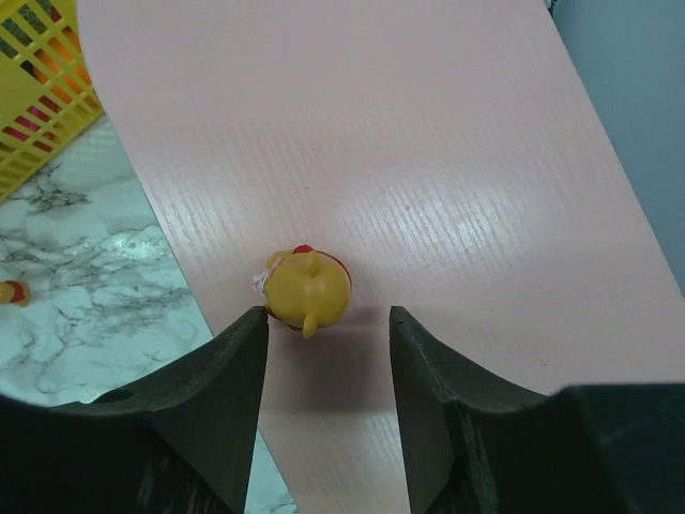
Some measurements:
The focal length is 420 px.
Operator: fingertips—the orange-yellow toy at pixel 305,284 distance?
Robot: 1.9 centimeters
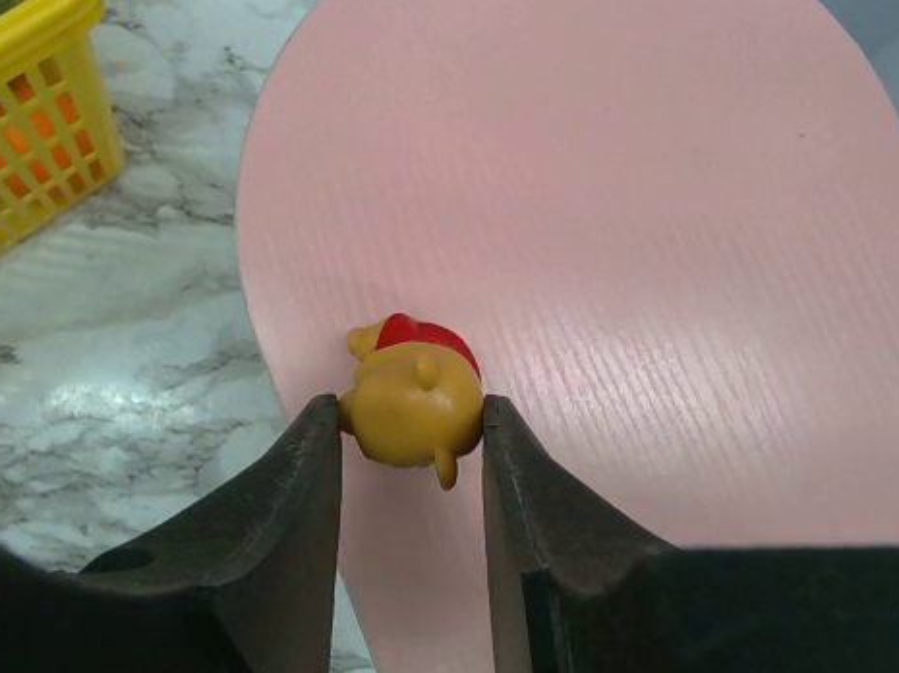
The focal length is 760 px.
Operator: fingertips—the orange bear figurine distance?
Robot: 1.5 centimeters
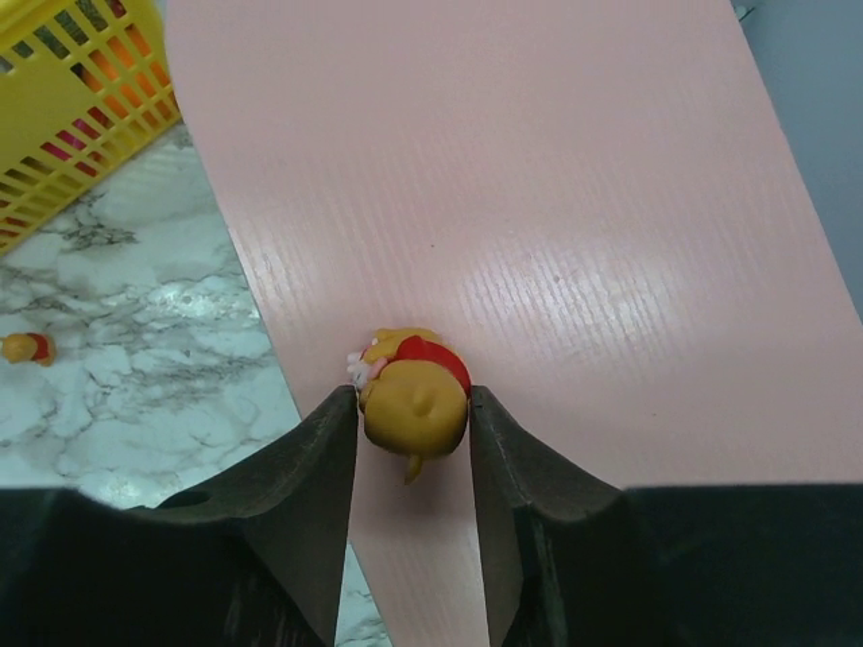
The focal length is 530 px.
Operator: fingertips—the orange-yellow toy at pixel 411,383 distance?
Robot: 1.8 centimeters
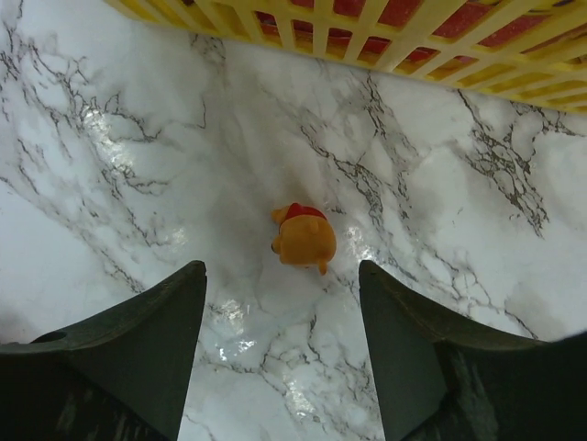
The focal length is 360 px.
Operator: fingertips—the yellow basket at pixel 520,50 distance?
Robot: 11.4 centimeters
